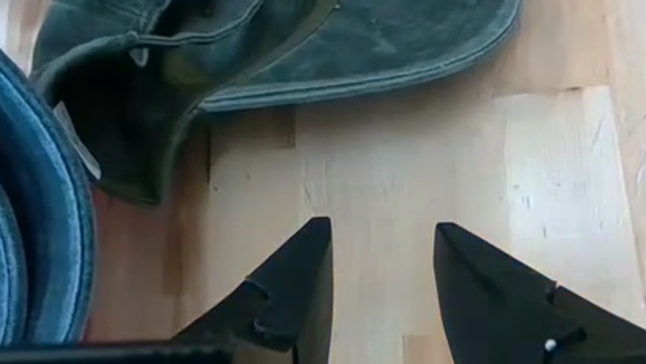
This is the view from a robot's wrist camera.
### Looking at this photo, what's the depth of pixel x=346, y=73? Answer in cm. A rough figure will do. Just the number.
19

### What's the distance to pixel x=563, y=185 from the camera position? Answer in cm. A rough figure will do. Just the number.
18

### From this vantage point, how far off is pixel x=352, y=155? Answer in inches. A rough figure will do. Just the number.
8

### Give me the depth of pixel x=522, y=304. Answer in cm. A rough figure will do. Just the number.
7

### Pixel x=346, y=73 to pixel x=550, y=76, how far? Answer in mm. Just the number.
82

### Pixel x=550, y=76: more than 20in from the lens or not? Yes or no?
No.

